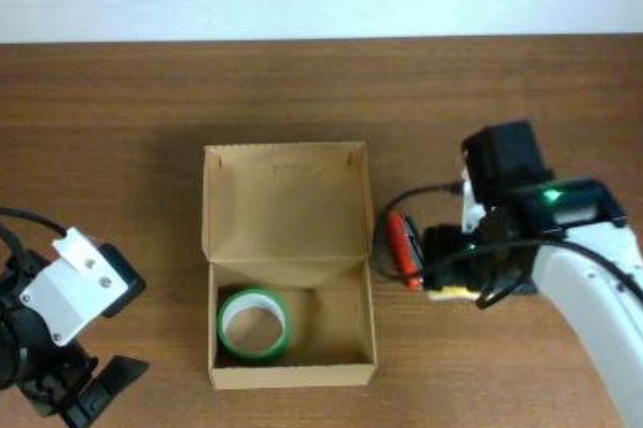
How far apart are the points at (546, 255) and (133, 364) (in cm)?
32.6
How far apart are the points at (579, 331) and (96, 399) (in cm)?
35.9
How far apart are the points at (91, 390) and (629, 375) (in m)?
0.377
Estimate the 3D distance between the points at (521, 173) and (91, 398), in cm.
39.5
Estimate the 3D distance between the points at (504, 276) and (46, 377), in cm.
41.4
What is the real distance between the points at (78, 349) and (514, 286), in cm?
43.0
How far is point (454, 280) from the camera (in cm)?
72.8
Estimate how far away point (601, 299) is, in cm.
50.0
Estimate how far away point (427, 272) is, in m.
0.754
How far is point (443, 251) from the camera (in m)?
0.732
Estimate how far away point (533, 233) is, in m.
0.551
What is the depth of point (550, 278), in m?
0.546
